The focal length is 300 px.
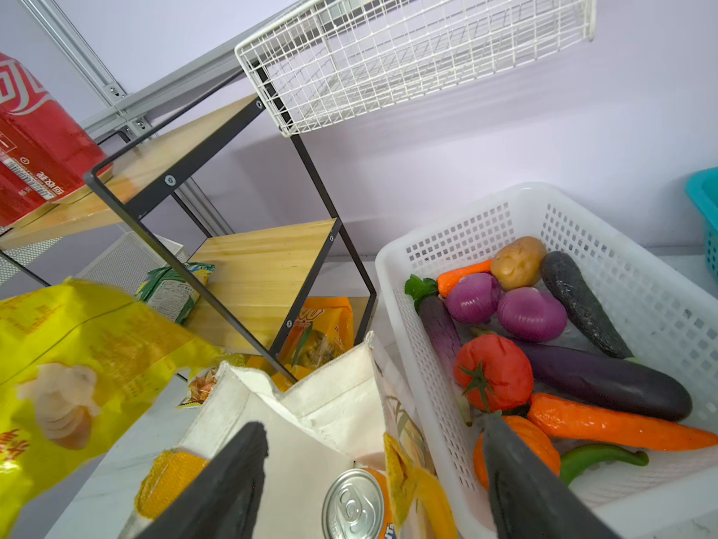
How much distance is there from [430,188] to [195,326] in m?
0.391

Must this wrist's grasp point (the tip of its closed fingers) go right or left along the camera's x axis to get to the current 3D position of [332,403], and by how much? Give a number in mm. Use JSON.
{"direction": "left", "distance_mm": 21}

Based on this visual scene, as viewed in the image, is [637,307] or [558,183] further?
[558,183]

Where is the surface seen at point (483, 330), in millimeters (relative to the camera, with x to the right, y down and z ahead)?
(162, 74, 387)

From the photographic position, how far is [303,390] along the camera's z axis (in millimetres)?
210

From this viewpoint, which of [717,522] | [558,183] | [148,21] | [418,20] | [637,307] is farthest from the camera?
[148,21]

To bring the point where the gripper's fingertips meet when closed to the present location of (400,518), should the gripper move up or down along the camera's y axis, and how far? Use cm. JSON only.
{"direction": "down", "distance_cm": 5.8}

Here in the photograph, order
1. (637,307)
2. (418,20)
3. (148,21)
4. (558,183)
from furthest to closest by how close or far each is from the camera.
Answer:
(148,21) > (558,183) > (418,20) > (637,307)

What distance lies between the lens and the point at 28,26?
50.0 cm

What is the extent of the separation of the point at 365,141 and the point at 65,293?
395mm

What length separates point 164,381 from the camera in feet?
0.899

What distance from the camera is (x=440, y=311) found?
417 millimetres

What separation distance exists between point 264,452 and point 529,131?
1.436ft

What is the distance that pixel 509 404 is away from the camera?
298mm

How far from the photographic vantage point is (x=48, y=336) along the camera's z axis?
23.4 centimetres

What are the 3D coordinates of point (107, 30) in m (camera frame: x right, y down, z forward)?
(-0.413, -0.368, 0.500)

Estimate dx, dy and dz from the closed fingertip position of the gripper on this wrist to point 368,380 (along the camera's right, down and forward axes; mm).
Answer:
(5, 27, 126)

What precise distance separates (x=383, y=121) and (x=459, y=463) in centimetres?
41.0

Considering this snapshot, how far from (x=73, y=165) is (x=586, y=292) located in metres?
0.542

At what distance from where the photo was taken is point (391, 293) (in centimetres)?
39.3

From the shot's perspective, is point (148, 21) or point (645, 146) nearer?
point (645, 146)

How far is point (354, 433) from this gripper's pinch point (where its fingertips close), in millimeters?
170

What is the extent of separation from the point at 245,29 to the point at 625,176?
0.539 metres

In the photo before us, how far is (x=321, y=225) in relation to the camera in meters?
0.429

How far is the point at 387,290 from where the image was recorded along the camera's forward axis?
397mm

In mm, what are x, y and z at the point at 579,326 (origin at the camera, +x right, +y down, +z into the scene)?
(256, 61, 342)

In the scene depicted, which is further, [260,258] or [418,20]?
[260,258]
